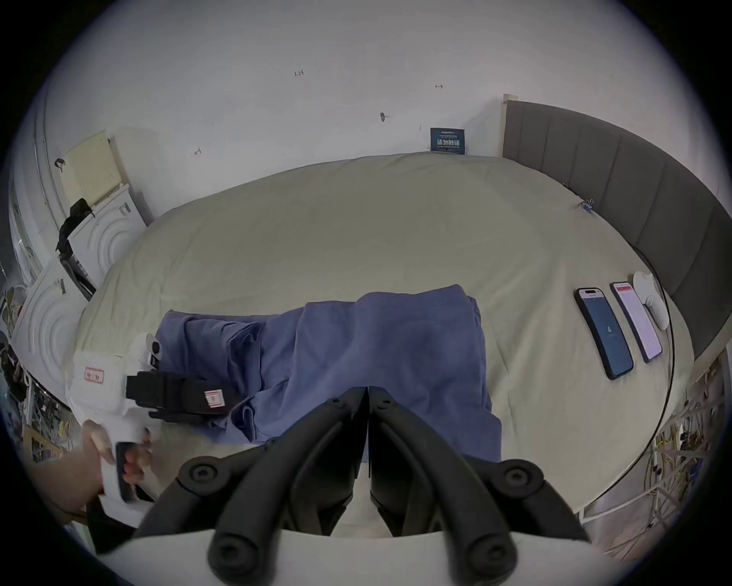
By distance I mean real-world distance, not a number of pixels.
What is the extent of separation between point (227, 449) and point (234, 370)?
0.09 meters

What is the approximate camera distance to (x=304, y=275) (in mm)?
313

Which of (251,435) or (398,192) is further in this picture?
(398,192)

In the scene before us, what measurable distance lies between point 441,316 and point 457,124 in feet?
3.54

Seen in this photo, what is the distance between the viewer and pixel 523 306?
23.1 cm

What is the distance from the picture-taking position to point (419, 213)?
401 mm

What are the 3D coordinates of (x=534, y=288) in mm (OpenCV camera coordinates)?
(236, -7, 245)

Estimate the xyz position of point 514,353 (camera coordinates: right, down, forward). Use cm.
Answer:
(16.2, 6.5, 19.5)

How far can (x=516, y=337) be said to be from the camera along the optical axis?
0.677 feet

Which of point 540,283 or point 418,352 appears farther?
point 540,283

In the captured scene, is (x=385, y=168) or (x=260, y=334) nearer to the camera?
(x=260, y=334)

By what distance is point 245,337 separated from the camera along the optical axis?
0.677 feet

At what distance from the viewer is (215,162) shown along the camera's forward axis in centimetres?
82.7

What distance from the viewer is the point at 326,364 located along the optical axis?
0.18 metres

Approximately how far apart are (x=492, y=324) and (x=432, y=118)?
1015 mm

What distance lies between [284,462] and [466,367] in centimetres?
15.1

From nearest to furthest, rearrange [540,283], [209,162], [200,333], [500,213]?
[200,333] → [540,283] → [500,213] → [209,162]

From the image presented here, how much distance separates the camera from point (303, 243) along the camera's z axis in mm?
373

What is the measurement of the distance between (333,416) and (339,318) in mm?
129

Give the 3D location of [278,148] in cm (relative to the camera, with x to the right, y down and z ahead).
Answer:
(-41.9, -69.4, 83.7)

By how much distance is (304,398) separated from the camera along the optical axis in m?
0.17

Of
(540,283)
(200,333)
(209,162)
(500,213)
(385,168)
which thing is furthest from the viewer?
(209,162)

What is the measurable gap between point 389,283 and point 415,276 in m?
0.04
